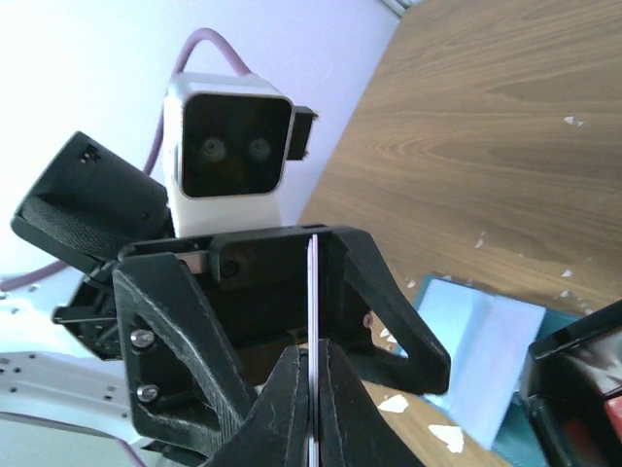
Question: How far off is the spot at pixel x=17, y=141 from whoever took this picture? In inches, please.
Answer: About 23.8 inches

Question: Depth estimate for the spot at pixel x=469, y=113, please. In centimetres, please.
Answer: About 42.9 centimetres

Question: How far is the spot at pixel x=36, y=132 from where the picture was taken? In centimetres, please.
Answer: About 60.9 centimetres

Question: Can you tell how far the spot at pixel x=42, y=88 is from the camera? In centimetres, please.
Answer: About 59.7 centimetres

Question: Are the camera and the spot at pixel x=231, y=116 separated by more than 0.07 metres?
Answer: Yes

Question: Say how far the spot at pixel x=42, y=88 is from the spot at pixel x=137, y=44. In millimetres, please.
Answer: About 164 millimetres

